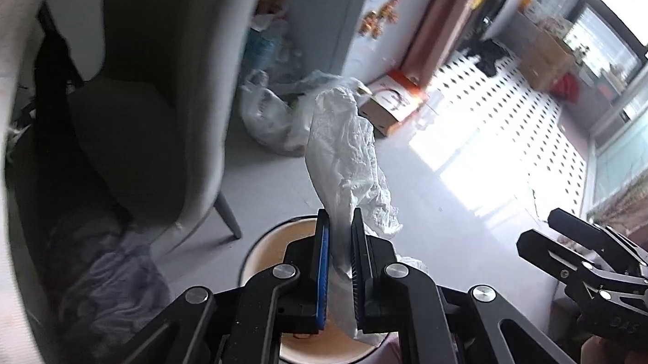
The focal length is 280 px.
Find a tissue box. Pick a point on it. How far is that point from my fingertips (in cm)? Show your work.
Where the fingertips would meet: at (336, 220), depth ≈ 13.1 cm
Tissue box: at (397, 97), depth ≈ 111.4 cm
Forward = object depth - fingertip depth = 111.4 - 13.1 = 98.3 cm
Right of the fingertips ≈ 24.3 cm
Down from the fingertips ≈ -23.3 cm
Distance = √(forward² + right² + down²) = √(98.3² + 24.3² + (-23.3)²) = 103.9 cm
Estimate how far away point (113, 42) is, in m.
0.406
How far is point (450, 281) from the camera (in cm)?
82.6
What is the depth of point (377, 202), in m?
0.125
